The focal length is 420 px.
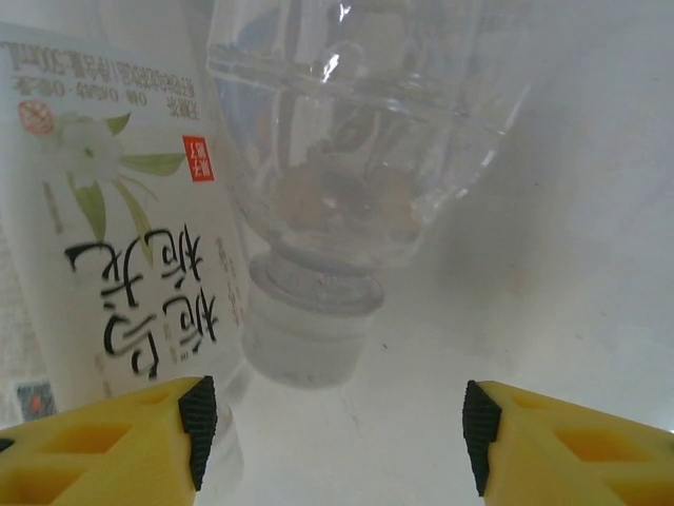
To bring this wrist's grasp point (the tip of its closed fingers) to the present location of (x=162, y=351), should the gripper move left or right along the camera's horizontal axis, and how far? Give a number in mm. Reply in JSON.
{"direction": "left", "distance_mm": 43}

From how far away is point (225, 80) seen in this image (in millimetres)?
125

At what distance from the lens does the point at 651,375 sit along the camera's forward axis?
10.2 centimetres

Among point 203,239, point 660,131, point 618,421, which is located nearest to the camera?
point 618,421

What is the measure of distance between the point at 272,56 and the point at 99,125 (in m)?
0.051

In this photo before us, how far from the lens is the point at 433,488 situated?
0.132 m

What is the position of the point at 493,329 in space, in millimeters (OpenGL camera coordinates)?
(44, -21, -114)

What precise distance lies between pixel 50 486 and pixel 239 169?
8.8 centimetres

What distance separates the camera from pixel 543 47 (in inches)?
3.80

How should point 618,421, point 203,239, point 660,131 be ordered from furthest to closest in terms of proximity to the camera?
point 203,239 > point 660,131 > point 618,421

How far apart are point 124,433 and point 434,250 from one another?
8.5 centimetres

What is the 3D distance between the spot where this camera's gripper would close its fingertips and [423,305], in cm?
4.0

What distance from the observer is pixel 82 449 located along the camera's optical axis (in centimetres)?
7.0

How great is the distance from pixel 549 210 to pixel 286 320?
2.87 inches

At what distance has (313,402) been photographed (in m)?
0.142

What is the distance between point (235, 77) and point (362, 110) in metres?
0.043

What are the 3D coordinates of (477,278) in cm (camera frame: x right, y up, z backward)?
(3.9, -0.7, -11.3)

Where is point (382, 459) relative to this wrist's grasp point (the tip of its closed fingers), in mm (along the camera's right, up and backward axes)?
(15, -35, -42)

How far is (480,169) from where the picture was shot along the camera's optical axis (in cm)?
10.7

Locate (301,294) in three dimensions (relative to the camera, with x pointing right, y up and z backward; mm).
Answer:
(-9, -11, -111)

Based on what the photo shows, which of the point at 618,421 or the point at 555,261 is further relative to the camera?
the point at 555,261

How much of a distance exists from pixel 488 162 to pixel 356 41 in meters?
0.046

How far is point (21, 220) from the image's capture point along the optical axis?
0.077m

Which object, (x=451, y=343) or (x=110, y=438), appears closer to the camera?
(x=110, y=438)

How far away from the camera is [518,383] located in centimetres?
11.5

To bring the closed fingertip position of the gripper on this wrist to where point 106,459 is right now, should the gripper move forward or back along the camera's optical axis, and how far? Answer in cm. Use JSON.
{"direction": "back", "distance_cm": 3.5}

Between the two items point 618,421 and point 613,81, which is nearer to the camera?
point 618,421
